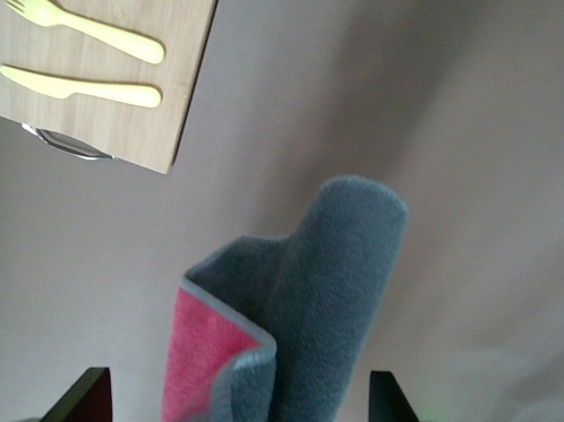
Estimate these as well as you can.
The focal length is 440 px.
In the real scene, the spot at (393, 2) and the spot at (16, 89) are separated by 0.41 meters, point to point.
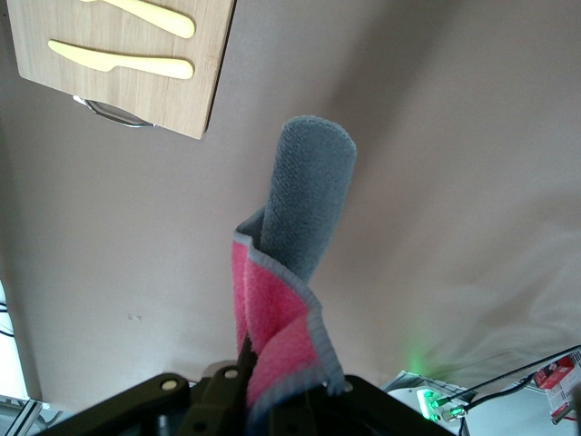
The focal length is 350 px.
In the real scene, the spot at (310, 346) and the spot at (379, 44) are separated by 0.40 meters, point to point.
